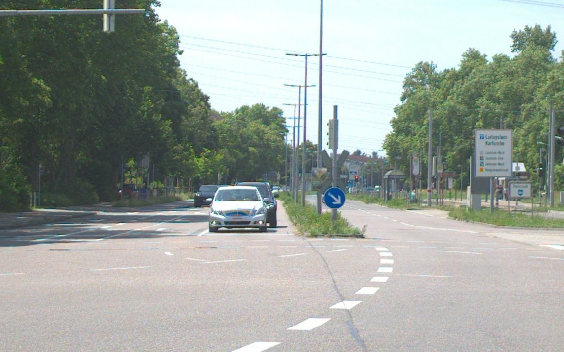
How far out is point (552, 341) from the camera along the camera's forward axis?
16330mm

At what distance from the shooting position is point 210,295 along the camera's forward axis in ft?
72.7

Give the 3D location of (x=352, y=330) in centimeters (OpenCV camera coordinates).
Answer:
(73, 158, 1723)

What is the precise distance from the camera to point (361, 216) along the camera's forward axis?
45.9 metres

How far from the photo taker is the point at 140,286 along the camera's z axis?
79.7 feet

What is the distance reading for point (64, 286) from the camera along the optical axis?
24.4 m

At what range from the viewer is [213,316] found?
61.7ft

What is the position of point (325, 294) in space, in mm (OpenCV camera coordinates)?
(586, 1587, 22664)

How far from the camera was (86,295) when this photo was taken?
72.4ft

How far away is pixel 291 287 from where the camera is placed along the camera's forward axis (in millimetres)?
24459

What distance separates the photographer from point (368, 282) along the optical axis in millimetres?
25716
